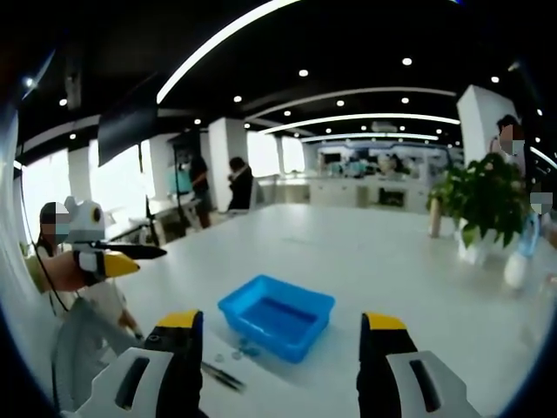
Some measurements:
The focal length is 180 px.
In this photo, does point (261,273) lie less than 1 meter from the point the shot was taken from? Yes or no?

Yes.

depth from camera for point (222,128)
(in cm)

375.0 centimeters.

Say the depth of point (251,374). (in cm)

19.6 centimeters.

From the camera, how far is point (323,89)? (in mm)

2743 millimeters.

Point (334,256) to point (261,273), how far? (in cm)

22.2 centimeters.

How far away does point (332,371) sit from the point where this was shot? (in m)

0.191 meters.

